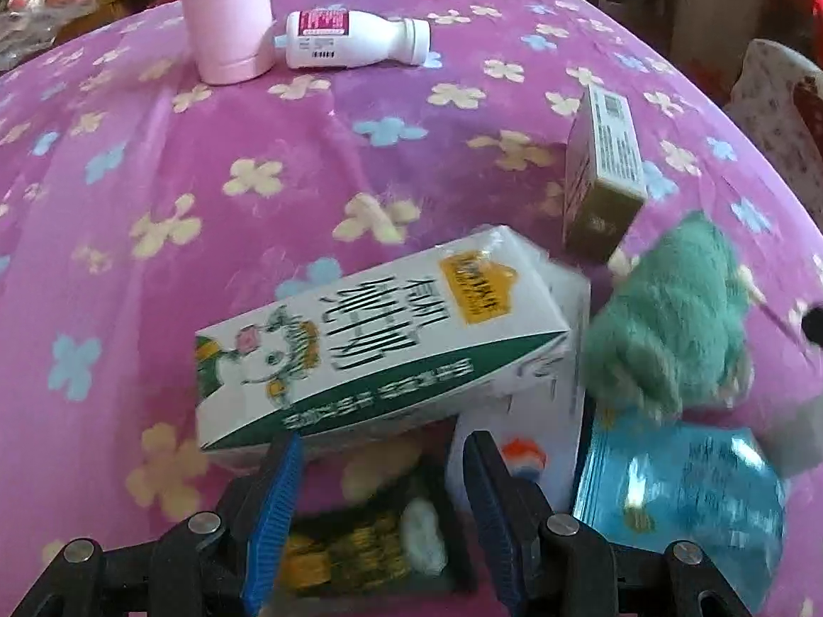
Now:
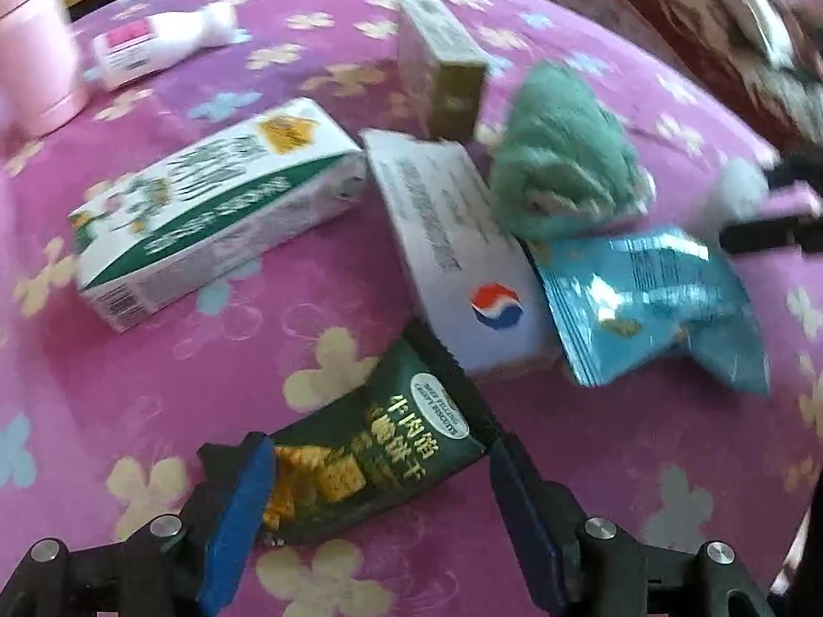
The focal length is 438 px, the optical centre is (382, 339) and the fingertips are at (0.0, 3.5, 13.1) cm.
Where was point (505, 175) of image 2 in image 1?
[598, 340]
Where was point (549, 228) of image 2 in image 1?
[620, 403]
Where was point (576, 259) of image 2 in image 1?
[638, 435]
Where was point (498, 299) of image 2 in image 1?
[526, 456]
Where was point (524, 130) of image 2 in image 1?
[639, 294]
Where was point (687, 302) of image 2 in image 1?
[718, 516]
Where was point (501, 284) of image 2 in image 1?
[537, 443]
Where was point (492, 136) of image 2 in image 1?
[625, 266]
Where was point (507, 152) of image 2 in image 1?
[613, 312]
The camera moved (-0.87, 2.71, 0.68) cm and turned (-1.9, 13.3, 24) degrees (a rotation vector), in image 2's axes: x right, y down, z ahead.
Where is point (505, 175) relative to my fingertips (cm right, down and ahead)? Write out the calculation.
Match in image 1: (598, 340)
Lens distortion: large, but it has little effect on this depth
Without the rotation = (598, 340) rotated by (1.9, -13.3, -24) degrees = (467, 265)
Parallax in y = 265 - 175 = 90 px
Pixels from centre = 265 - 339 = -74 px
Depth = (focal length × move down - pixels from centre × move ahead) / parallax = (438 × 2.71 - (-74) × 0.68) / 90 = (1186.98 - (-50.32)) / 90 = 1237.3 / 90 = 13.7 cm
Right of the camera ≈ 4.2 cm
Down from the camera ≈ -5.6 cm
From the fingertips = (right, down, depth) - fingertips = (4.2, -5.6, 13.7) - (0.0, 3.5, 13.1) = (4.2, -9.1, 0.6) cm
Between the fingers? no
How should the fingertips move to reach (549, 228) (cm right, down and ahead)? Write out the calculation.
Match in image 1: (620, 403)
Lens distortion: large, but it has little effect on this depth
Without the rotation = (620, 403) rotated by (1.9, -13.3, -24) degrees = (505, 310)
Parallax in y = 310 - 228 = 82 px
Pixels from centre = 310 - 339 = -29 px
Depth = (focal length × move down - pixels from centre × move ahead) / parallax = (438 × 2.71 - (-29) × 0.68) / 82 = (1186.98 - (-19.72)) / 82 = 1206.7 / 82 = 14.7 cm
Right of the camera ≈ 6.1 cm
Down from the camera ≈ -4.0 cm
From the fingertips = (right, down, depth) - fingertips = (6.1, -4.0, 14.7) - (0.0, 3.5, 13.1) = (6.1, -7.5, 1.6) cm
Between the fingers? no
